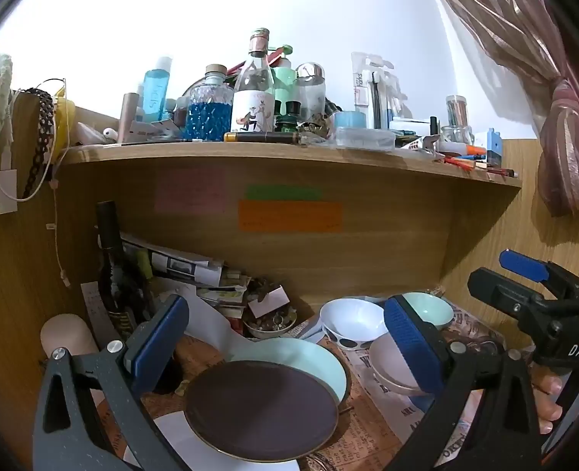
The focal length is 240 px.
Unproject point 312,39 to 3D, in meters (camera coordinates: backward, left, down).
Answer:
(-0.386, -0.053, -0.431)

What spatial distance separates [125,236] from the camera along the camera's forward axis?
1.015ft

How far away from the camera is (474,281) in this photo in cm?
11.3

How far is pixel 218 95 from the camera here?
24.2 cm

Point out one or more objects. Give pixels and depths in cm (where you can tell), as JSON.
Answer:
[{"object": "dark bottle", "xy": [112, 264], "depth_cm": 22.5}, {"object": "mint bowl", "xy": [430, 308], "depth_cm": 47.7}, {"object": "pink bowl", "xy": [390, 368], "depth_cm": 33.4}, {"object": "white plate", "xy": [195, 446]}, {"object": "dark brown plate", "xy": [261, 408], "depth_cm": 25.1}, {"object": "mint plate", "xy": [306, 358], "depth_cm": 37.0}]

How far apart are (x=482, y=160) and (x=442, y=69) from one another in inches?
14.88

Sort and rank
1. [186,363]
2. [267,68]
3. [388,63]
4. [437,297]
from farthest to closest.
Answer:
1. [437,297]
2. [388,63]
3. [186,363]
4. [267,68]

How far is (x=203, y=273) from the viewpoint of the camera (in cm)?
33.4

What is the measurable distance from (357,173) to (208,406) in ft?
1.577

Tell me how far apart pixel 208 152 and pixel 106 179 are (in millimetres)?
299

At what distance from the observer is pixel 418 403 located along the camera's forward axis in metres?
0.252

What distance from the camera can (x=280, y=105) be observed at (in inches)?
11.76

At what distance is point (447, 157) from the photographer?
0.270 metres

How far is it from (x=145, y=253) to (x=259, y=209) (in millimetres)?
229

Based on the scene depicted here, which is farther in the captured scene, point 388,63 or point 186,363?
point 388,63

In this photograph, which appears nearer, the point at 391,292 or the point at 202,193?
the point at 202,193

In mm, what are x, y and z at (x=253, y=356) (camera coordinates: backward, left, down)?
(-363, 62, 208)

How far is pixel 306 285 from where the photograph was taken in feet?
1.649
